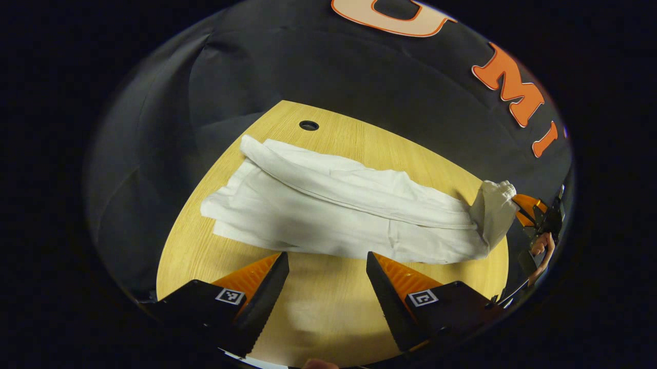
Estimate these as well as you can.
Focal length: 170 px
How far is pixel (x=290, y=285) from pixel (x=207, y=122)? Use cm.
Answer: Roughly 54.5 cm
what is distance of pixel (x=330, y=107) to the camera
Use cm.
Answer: Roughly 49.8 cm
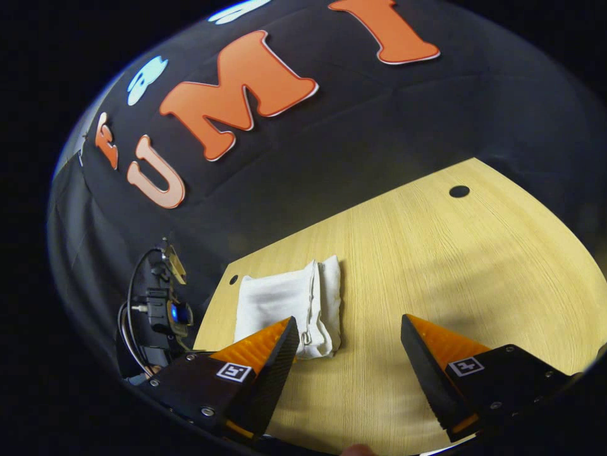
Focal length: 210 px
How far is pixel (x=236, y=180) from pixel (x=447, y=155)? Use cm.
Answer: Roughly 61.6 cm
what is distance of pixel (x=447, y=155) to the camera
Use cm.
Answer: Roughly 43.1 cm
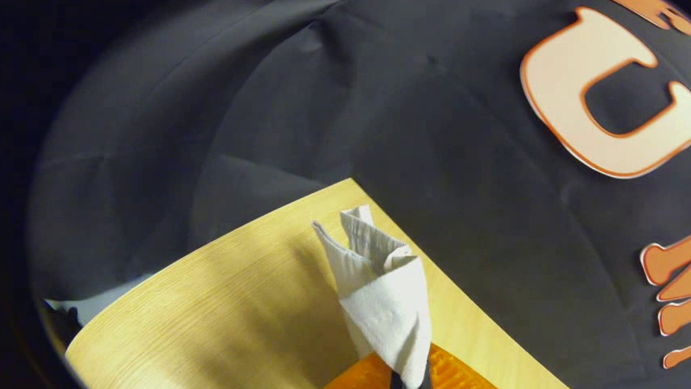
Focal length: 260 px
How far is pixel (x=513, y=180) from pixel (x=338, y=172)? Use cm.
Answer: Roughly 36.9 cm
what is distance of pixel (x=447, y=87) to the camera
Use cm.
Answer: Roughly 36.9 cm
